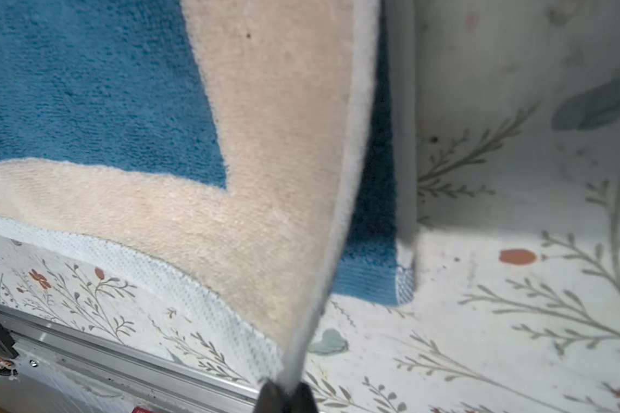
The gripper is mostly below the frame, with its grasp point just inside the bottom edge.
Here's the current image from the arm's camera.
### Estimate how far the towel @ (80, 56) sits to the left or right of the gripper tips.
0.060 m left

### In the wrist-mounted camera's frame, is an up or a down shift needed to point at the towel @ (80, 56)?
up

